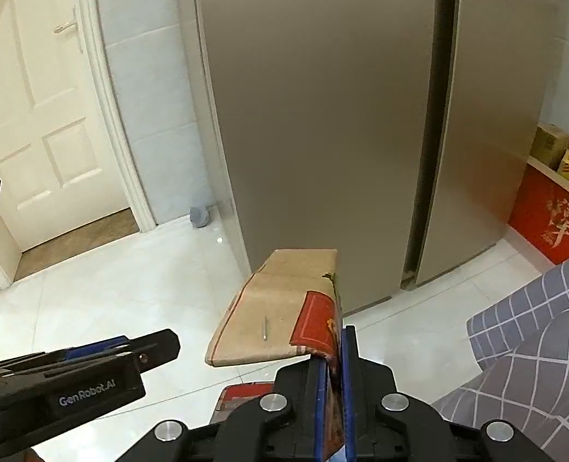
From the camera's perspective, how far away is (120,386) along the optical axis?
0.355 feet

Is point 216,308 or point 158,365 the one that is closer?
point 158,365

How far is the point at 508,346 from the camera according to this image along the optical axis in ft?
1.100

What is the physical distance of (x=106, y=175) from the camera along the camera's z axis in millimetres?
1440

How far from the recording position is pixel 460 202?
32.44 inches

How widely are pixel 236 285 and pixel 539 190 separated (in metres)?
1.128

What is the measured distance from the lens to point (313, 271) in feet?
0.486

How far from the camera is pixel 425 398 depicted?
0.714 metres

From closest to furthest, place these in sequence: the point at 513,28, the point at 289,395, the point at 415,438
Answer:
the point at 415,438
the point at 289,395
the point at 513,28

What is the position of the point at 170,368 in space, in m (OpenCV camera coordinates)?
(-0.343, 0.386, 0.881)

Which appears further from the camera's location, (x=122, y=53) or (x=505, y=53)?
(x=122, y=53)

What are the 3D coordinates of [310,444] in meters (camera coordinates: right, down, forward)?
(0.005, 0.049, 0.066)

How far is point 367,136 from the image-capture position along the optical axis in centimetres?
61.0

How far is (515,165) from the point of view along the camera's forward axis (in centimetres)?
84.2

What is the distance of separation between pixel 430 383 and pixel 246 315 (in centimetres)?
81.6

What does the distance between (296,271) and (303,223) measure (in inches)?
21.29

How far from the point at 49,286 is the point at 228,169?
1.222 m

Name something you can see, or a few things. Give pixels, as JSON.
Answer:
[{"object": "door", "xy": [43, 96]}]
